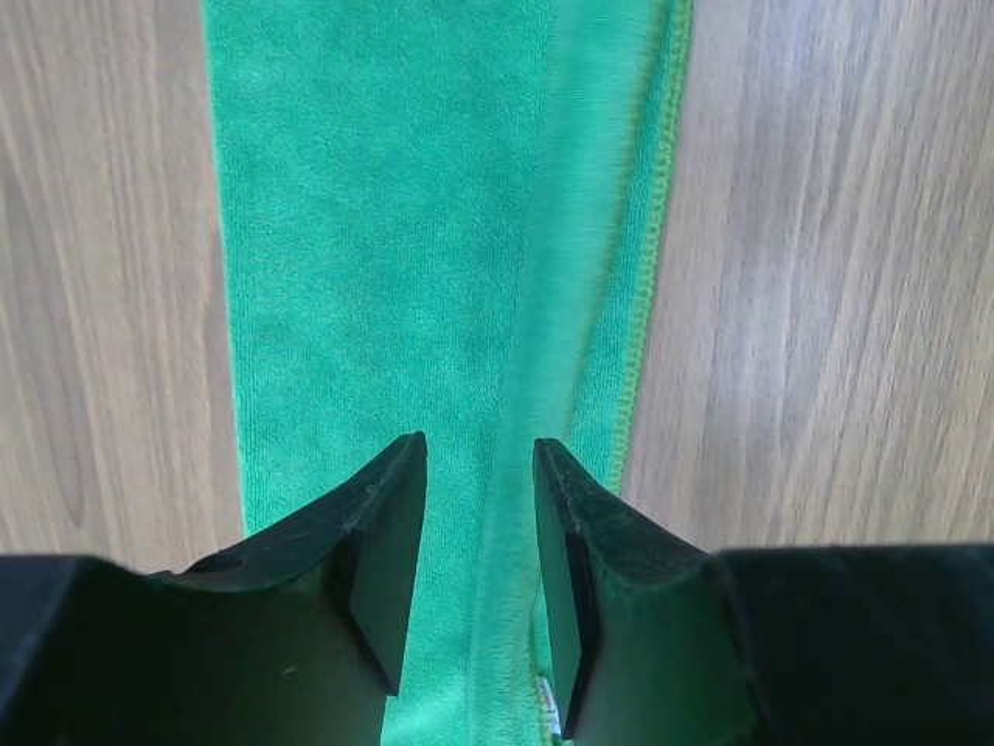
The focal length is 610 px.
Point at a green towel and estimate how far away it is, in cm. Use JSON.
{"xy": [443, 170], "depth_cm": 19.1}
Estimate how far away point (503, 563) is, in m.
0.232
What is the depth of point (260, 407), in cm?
22.7
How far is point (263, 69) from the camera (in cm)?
19.0
